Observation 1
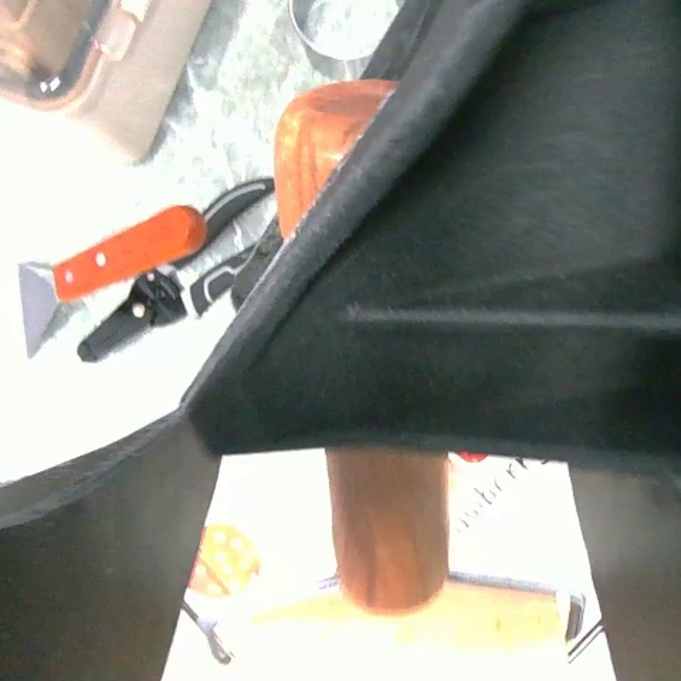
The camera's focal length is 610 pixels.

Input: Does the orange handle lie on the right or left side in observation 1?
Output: left
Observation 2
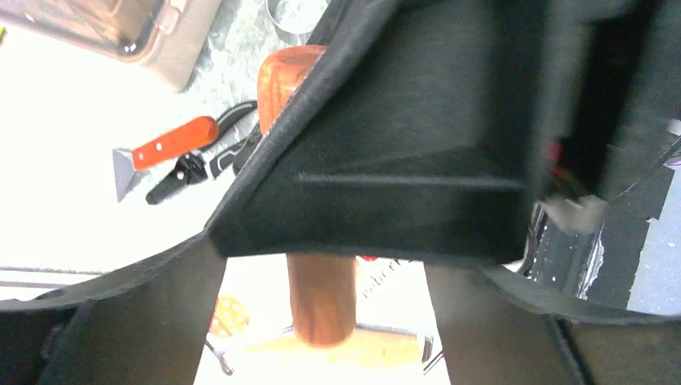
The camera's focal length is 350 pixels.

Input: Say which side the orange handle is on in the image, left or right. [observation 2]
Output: left
